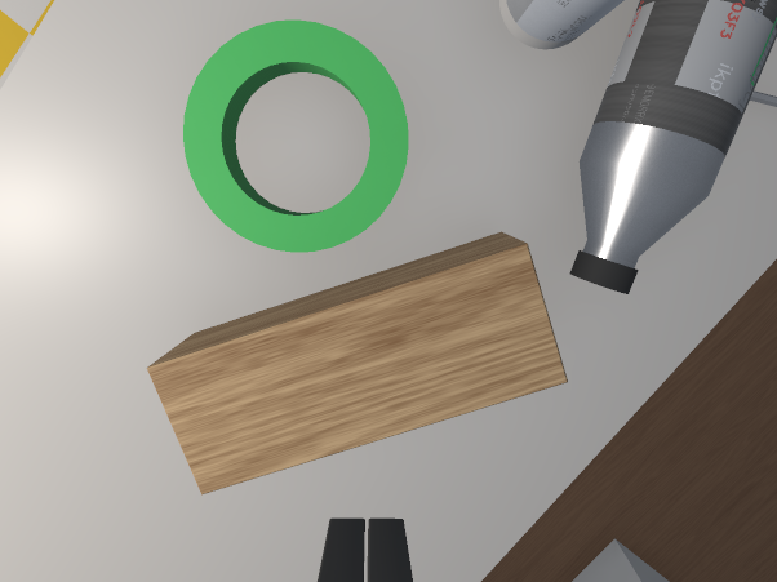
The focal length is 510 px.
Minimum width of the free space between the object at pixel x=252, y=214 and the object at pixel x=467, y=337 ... 2.4 centimetres
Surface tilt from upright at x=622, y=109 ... 29 deg
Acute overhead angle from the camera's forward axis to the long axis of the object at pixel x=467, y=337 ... 68 deg
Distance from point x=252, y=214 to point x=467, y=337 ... 12.7 centimetres
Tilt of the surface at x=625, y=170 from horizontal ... 44 deg
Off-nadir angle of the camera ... 12 deg
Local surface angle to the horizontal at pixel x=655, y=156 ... 20 deg
